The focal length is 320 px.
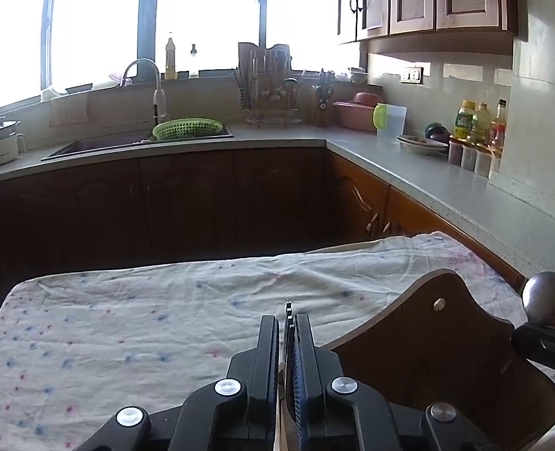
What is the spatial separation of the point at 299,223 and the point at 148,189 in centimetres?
61.1

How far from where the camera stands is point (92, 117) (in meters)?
1.373

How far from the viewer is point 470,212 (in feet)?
1.810

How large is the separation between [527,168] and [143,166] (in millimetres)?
1217

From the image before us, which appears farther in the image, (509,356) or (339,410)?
(509,356)

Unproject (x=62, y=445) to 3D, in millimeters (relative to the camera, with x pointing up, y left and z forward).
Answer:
(-188, 191, 180)

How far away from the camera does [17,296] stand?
352 millimetres

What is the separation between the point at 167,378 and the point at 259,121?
4.437 feet

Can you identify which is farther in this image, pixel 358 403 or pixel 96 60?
pixel 96 60

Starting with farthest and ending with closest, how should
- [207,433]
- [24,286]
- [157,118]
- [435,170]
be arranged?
[157,118] → [435,170] → [24,286] → [207,433]

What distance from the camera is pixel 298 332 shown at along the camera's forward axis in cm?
10.8

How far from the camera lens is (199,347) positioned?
0.311 meters

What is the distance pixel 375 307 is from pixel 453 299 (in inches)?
10.25

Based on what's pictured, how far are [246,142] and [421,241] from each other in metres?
0.778

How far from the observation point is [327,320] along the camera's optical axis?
1.169 feet

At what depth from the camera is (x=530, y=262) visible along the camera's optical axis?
38.0 centimetres

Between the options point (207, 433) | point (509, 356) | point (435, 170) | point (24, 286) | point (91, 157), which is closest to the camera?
point (207, 433)

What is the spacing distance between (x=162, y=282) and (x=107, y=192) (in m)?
0.835

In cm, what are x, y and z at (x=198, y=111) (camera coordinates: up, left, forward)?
(57.5, 39.9, 150.4)

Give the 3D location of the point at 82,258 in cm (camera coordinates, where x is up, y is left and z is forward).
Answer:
(-12.6, 80.2, 113.3)

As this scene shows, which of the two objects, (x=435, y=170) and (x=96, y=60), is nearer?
(x=435, y=170)

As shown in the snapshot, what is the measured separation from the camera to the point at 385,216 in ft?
2.751

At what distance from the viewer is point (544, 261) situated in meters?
0.379
